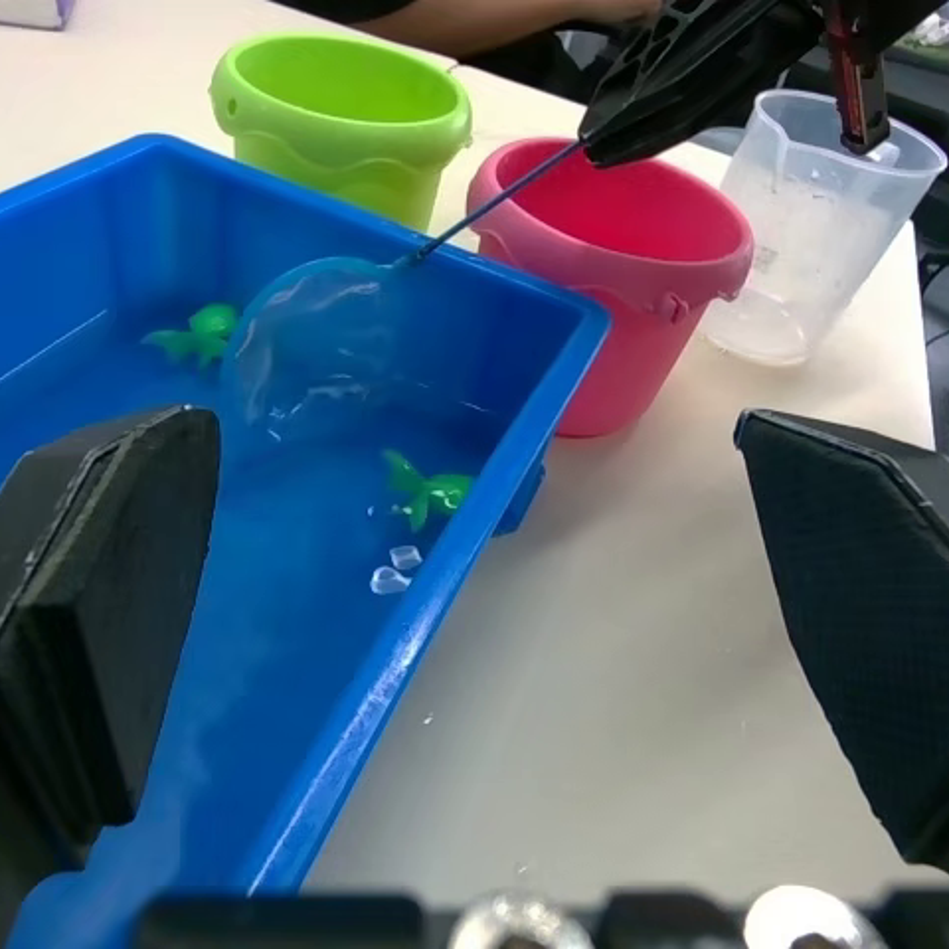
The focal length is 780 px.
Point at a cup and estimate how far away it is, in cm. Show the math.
Pixel: (390, 147)
Edge pixels: (218, 67), (451, 156)
Span in the image = √((451 − 218)² + (156 − 67)²) = 249 px
Actual span ≈ 10.0 cm
Depth = focal length × actual span / span in the image = 780 × 10.0 / 249 = 31.3 cm
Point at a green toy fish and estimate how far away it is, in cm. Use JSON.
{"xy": [439, 493], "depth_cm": 26.1}
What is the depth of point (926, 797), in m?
0.065
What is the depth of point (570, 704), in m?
0.233
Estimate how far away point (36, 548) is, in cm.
6.0
